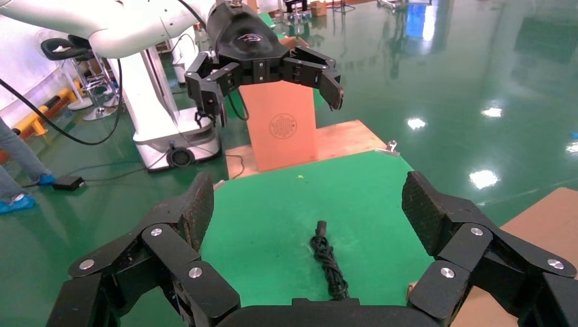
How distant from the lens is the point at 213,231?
76.6 centimetres

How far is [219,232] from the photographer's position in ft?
2.51

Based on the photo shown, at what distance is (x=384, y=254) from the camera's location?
0.69m

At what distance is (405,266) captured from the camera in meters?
0.66

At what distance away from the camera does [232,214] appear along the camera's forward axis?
2.680 ft

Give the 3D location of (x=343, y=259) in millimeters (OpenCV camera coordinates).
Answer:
(121, 212, 681)

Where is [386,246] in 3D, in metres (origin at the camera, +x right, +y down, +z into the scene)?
(0.228, 0.189, 0.706)

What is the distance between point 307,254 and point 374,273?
6.07 inches

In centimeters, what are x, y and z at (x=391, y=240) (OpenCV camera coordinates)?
(24.5, 17.8, 72.2)

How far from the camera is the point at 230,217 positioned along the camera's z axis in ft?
2.65

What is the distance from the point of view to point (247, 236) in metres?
0.75

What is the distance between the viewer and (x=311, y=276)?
0.65 m

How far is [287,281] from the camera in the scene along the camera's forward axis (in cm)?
63.8
